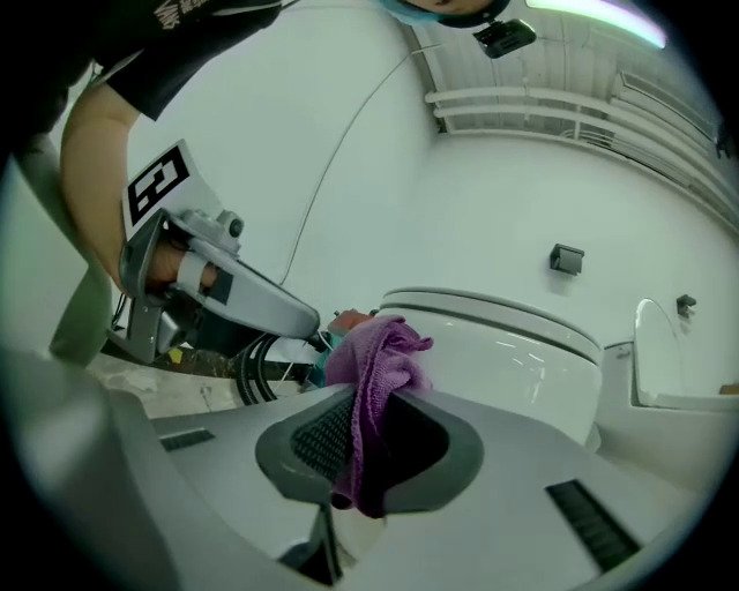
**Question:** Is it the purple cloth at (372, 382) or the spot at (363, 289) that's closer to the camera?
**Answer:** purple cloth at (372, 382)

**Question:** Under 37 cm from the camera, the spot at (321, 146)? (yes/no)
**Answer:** no

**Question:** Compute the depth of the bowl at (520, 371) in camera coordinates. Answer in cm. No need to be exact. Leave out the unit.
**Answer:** 10

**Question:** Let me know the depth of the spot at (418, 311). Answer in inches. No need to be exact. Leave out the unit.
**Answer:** 6

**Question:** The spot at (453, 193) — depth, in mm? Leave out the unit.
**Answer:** 1184

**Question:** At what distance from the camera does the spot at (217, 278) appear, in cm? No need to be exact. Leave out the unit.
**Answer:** 8

